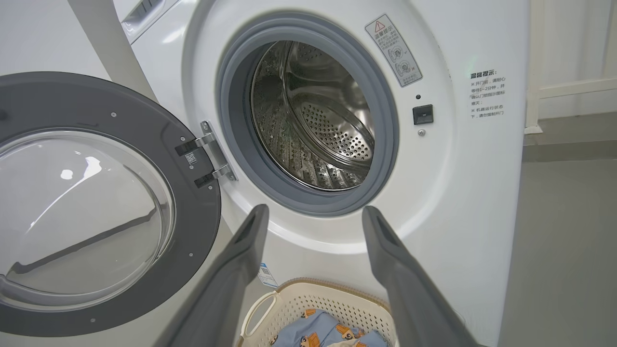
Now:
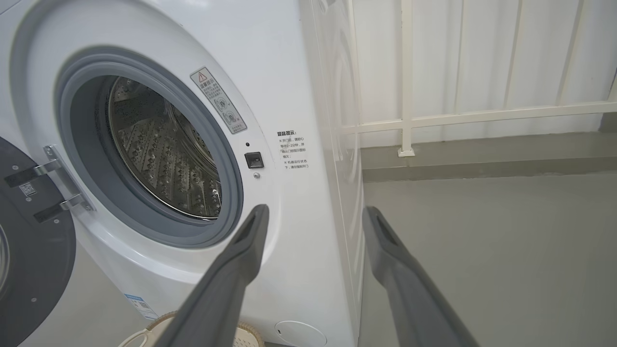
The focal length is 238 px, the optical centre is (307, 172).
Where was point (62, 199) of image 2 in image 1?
[213, 169]
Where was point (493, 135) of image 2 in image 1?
out of view
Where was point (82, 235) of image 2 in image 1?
[225, 203]
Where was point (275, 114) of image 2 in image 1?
[473, 52]
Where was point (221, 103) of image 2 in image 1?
[397, 52]
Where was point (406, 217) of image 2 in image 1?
[538, 204]
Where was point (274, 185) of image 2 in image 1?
[445, 141]
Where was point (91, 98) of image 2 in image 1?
[244, 73]
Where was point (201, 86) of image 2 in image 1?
[376, 36]
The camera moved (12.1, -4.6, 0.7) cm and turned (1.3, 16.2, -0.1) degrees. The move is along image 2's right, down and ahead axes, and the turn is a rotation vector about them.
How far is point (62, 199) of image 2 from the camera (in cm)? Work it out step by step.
Match in image 1: (213, 169)
Lens distortion: too large to triangulate
Depth: about 41.4 cm
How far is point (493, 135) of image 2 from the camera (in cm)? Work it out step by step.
Match in image 1: out of view, so can't triangulate
Depth: about 103.6 cm
